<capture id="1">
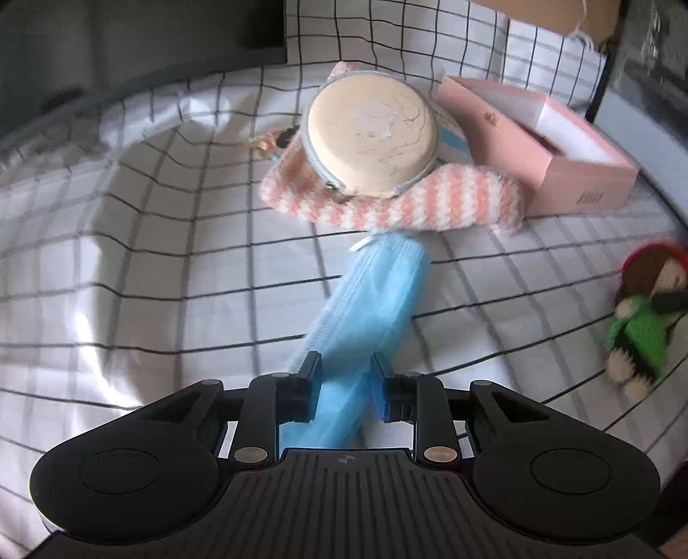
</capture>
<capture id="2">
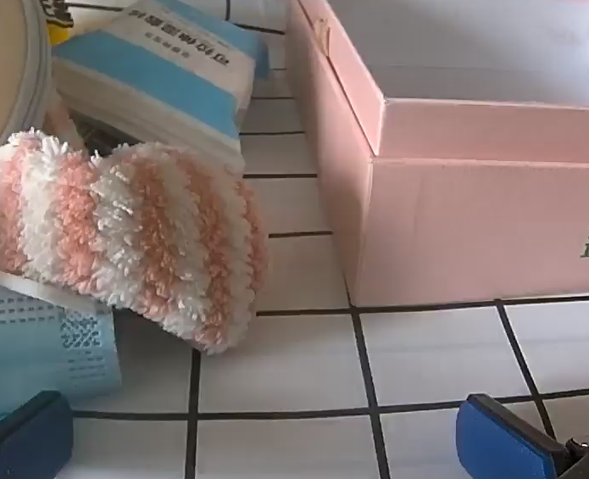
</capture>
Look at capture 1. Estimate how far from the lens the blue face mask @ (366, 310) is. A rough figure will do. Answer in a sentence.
The z-distance from the camera to the blue face mask @ (366, 310) is 18 cm.

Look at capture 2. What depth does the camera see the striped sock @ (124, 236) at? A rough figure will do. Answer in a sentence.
The striped sock @ (124, 236) sits 13 cm from the camera.

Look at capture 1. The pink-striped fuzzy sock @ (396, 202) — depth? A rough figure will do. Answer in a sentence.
The camera's distance to the pink-striped fuzzy sock @ (396, 202) comes out to 22 cm.

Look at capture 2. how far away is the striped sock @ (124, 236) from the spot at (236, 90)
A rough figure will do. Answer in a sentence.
The straight-line distance between the spot at (236, 90) and the striped sock @ (124, 236) is 12 cm.

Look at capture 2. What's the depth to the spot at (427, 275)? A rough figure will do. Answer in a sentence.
The camera's distance to the spot at (427, 275) comes out to 19 cm.

